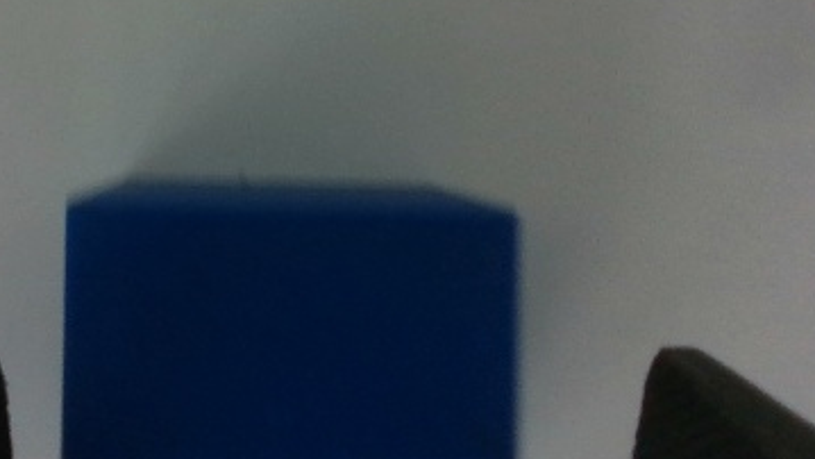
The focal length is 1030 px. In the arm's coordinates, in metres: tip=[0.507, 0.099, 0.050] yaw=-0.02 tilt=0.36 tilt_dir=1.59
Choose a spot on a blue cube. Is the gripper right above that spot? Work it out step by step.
Blue cube: at (291, 373)
Going straight down, the gripper lands at: (319, 417)
Gap right in the picture ≈ -0.003 m
Gap up in the picture ≈ 0.005 m
Picture right, in the arm's axes = (cos(yaw), sin(yaw)) = (cos(-0.02), sin(-0.02)) = (1.000, -0.020)
Picture up, in the arm's axes = (-sin(yaw), cos(yaw)) = (0.020, 1.000)
Move = gap right · picture right + gap up · picture up = -0.003 · (1.000, -0.020) + 0.005 · (0.020, 1.000) = (-0.003, 0.005) m
Target = tip + move = (0.507, 0.099) + (-0.003, 0.005) = (0.504, 0.104) m
Distance to move = √((-0.003)² + 0.005²) = 0.006 m
Lined up (within 0.02 m)? 0.006 < 0.02, so yes
